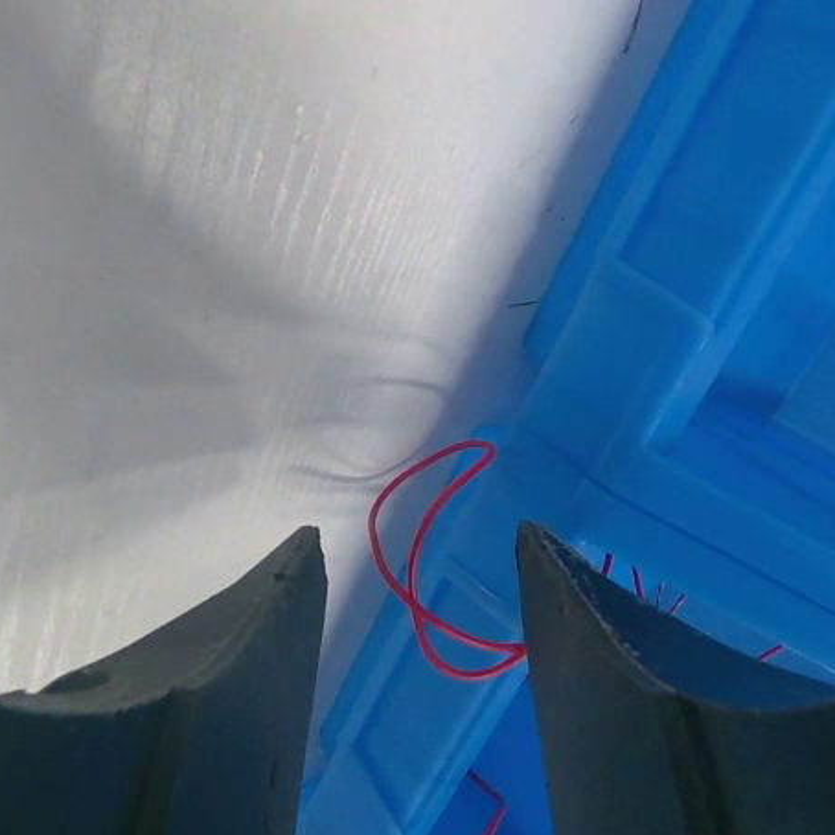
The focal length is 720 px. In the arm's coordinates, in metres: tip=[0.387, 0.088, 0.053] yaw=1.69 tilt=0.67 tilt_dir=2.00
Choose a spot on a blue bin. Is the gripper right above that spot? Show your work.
Blue bin: at (797, 210)
Where the gripper would land: (326, 445)
Offset right in the image ≈ 0.081 m
Offset up in the image ≈ 0.056 m
Image right, in the arm's axes = (cos(yaw), sin(yaw)) = (cos(1.69), sin(1.69)) = (-0.119, 0.993)
Image up, in the arm's axes = (-sin(yaw), cos(yaw)) = (-0.993, -0.119)
Move = offset right × image right + offset up × image up = 0.081 × (-0.119, 0.993) + 0.056 × (-0.993, -0.119) = (-0.065, 0.074) m
New position = tip + move = (0.387, 0.088) + (-0.065, 0.074) = (0.322, 0.162) m
Distance to move = √((-0.065)² + 0.074²) = 0.098 m
Lined up (within 0.02 m)? 0.098 ≥ 0.02, so no
